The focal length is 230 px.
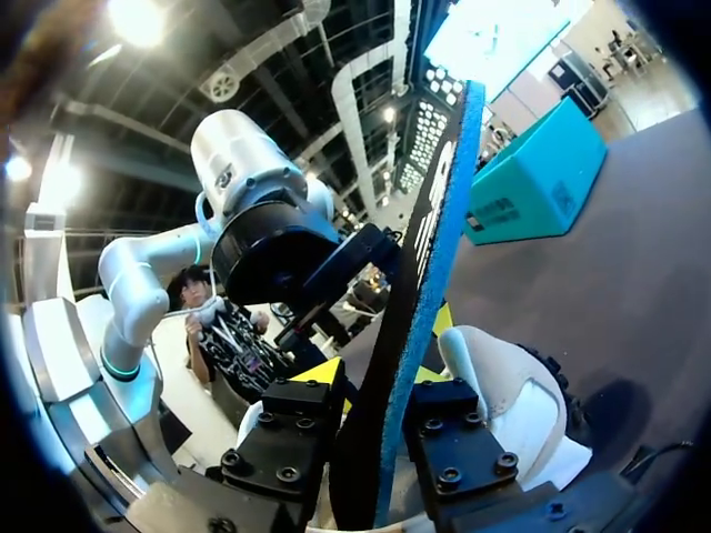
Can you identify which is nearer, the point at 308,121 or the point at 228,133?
the point at 228,133

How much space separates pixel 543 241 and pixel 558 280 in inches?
4.78

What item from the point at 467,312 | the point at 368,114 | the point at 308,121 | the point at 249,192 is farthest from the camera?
the point at 368,114

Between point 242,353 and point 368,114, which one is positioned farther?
point 368,114

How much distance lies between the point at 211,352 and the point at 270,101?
550.5cm

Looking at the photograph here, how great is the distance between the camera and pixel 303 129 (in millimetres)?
5232

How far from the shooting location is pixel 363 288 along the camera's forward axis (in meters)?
2.716

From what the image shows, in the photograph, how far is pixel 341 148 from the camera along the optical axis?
6.365m

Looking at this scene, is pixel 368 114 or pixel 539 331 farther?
pixel 368 114

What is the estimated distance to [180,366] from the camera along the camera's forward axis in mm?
2193

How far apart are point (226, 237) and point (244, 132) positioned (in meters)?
0.163

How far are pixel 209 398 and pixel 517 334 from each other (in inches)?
131.04

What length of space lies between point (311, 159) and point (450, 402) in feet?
23.796

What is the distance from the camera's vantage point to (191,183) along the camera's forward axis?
3.722 meters

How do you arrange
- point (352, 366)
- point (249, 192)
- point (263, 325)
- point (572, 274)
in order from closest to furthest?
point (249, 192) → point (572, 274) → point (352, 366) → point (263, 325)

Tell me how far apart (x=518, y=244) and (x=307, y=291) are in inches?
15.60

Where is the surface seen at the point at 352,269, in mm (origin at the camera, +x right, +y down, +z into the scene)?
(-13, -3, 163)

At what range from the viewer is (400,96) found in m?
5.540

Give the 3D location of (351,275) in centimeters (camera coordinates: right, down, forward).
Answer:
(-1.4, 0.2, 16.6)

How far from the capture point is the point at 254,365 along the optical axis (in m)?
1.053

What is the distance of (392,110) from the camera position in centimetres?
588.8

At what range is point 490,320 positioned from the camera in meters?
0.284

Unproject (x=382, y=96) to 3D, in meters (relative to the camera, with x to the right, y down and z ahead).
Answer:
(0.331, -5.076, 5.303)
